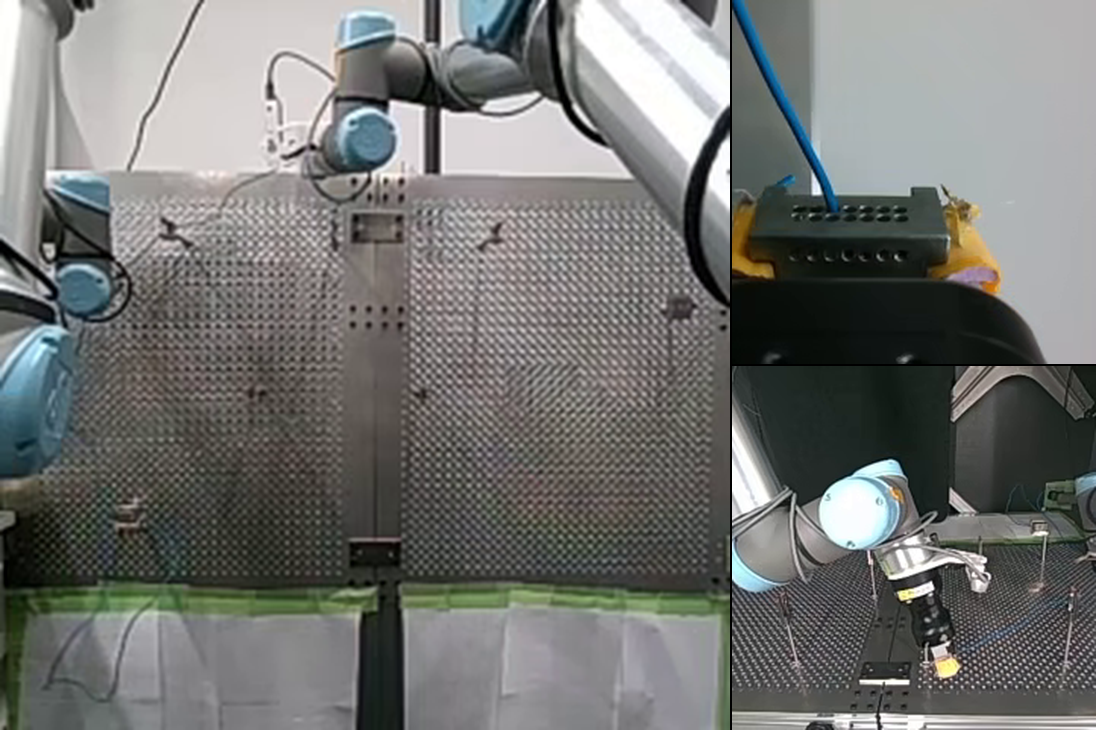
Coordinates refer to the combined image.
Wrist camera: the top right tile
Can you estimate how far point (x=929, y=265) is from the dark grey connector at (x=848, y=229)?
2.0 centimeters
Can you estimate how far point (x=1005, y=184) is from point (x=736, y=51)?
15.5 centimeters
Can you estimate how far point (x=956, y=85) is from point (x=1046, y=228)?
9.5 centimeters
